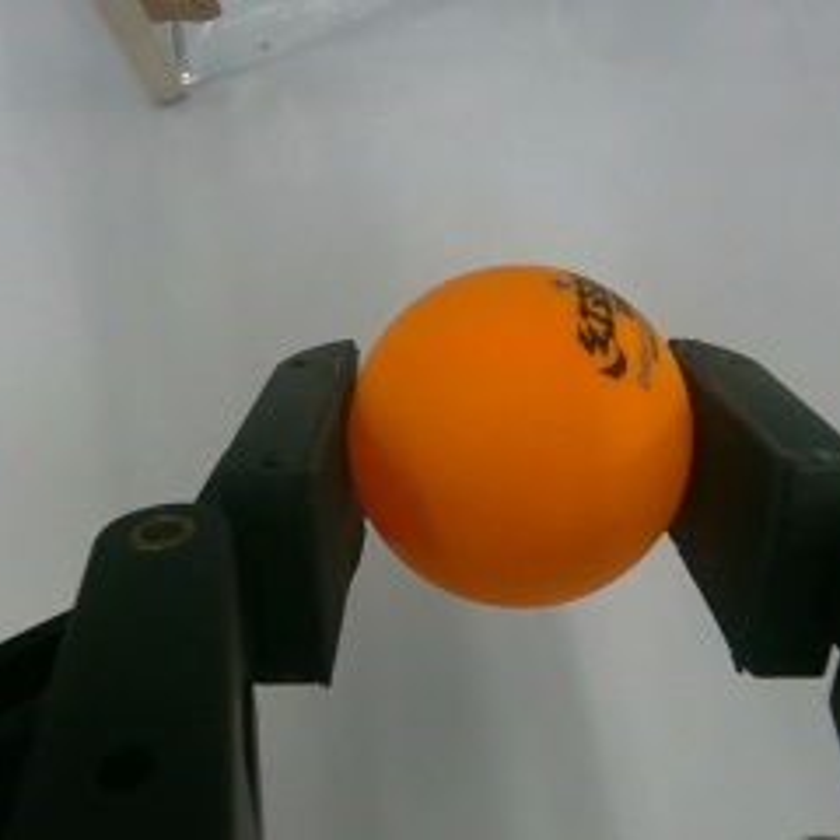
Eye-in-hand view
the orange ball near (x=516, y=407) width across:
4 cm.
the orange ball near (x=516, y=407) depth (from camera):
8 cm.
